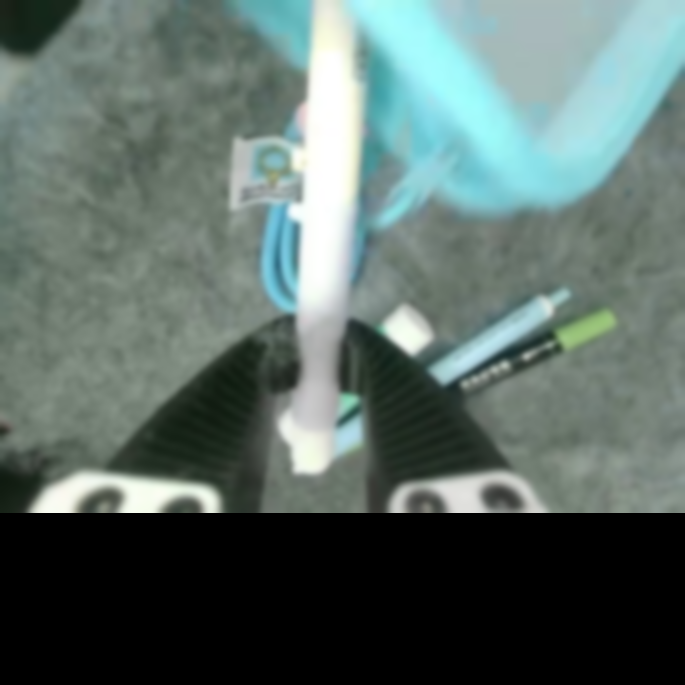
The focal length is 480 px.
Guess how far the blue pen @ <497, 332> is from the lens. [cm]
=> 21.7cm
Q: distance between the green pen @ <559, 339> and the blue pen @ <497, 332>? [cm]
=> 2.7cm
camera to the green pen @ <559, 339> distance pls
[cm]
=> 21.6cm
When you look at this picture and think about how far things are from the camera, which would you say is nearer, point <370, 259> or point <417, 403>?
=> point <417, 403>
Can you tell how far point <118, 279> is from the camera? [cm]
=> 21.1cm
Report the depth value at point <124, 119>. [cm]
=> 18.8cm
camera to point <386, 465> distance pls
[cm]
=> 8.5cm
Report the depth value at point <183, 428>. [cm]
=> 8.9cm
